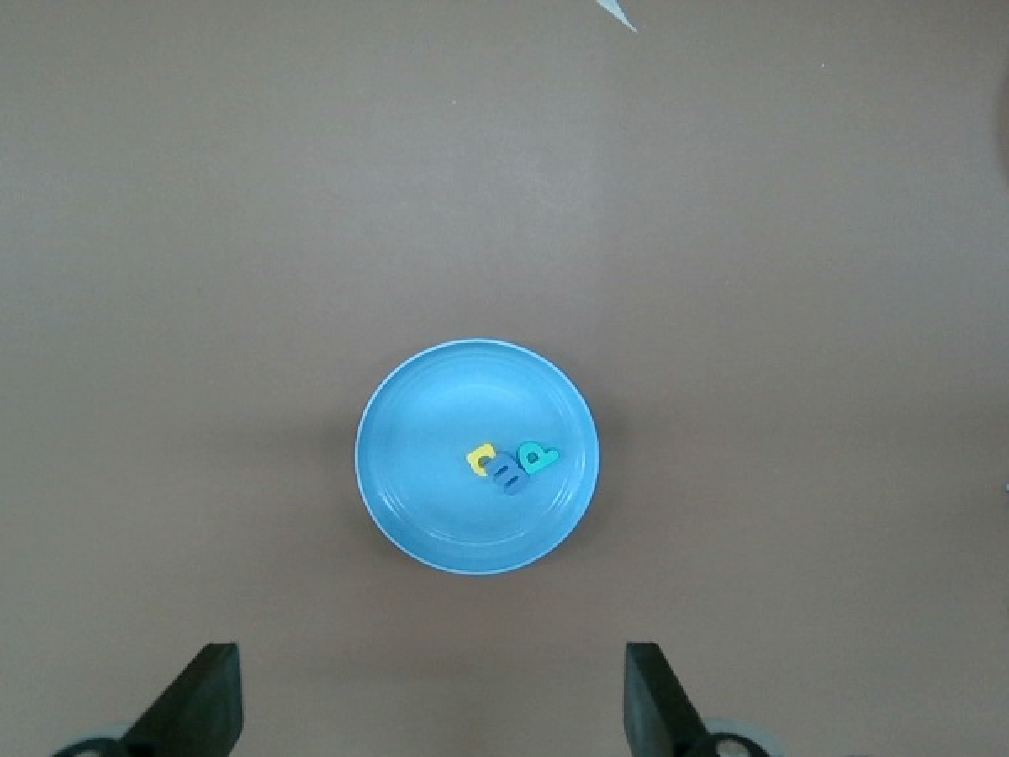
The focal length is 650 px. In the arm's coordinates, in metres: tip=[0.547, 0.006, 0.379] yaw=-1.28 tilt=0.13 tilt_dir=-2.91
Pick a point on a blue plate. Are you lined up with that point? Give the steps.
Blue plate: at (468, 394)
Where the gripper would land: (467, 387)
Error right in the picture ≈ 0.001 m
Error up in the picture ≈ -0.007 m
Picture right, in the arm's axes = (cos(yaw), sin(yaw)) = (cos(-1.28), sin(-1.28)) = (0.287, -0.958)
Picture up, in the arm's axes = (-sin(yaw), cos(yaw)) = (0.958, 0.287)
Move = error right × picture right + error up × picture up = 0.001 × (0.287, -0.958) + (-0.007) × (0.958, 0.287) = (-0.006, -0.003) m
Goal = tip + move = (0.547, 0.006) + (-0.006, -0.003) = (0.541, 0.003) m
Length of the move = √((-0.006)² + (-0.003)²) = 0.007 m
Lined up (within 0.02 m)? 0.007 < 0.02, so yes
